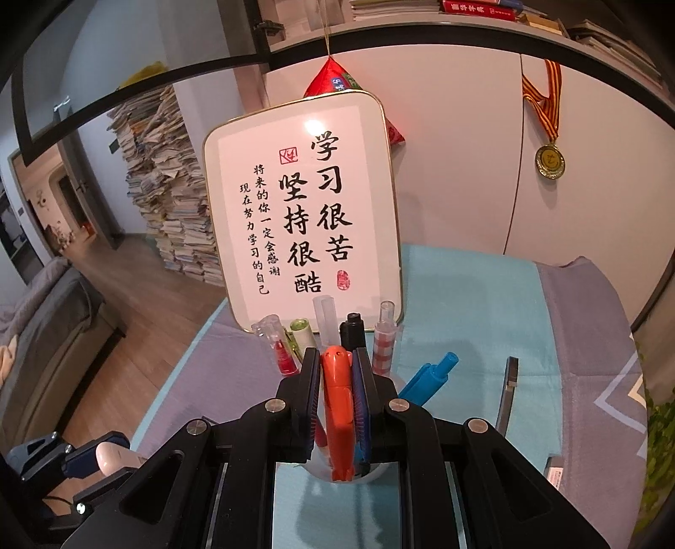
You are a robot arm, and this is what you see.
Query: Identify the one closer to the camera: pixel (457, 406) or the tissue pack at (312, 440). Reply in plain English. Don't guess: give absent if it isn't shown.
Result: absent
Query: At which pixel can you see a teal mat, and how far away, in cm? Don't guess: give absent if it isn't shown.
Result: (464, 295), 28.1 cm
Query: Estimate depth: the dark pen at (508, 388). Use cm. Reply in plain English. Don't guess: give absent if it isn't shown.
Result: The dark pen at (508, 388) sits about 18.9 cm away.
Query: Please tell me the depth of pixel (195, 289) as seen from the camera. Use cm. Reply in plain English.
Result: 127.8 cm from the camera.
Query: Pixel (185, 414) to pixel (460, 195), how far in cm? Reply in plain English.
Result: Roughly 58.0 cm.
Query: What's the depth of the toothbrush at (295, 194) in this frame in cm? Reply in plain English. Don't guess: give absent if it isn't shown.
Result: absent
